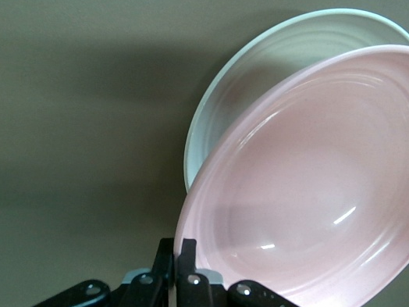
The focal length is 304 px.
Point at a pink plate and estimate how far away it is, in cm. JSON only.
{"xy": [334, 186], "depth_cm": 17.6}
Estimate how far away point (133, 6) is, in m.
0.181
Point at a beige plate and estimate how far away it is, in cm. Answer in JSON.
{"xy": [272, 68], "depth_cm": 20.5}
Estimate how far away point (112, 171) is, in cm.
22.0
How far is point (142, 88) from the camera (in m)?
0.201
